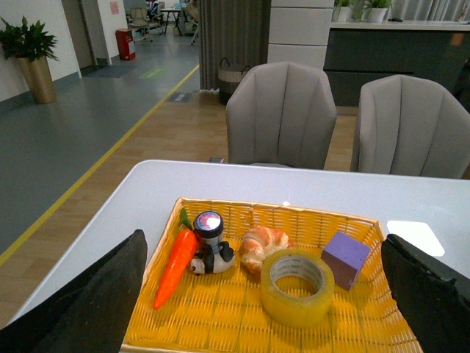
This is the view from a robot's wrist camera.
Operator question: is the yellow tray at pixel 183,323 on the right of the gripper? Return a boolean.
False

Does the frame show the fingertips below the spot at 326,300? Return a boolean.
False

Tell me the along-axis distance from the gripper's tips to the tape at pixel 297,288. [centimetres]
Approx. 24.4 cm

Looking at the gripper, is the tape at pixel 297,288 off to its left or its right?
Right

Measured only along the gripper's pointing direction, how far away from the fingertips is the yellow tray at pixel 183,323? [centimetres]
Approx. 18.3 cm

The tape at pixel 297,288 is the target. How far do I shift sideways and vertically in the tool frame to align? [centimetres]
Right 9.3 cm / down 31.8 cm

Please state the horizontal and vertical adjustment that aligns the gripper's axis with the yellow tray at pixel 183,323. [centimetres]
Left 8.1 cm / down 31.7 cm

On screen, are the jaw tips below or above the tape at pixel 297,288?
Above

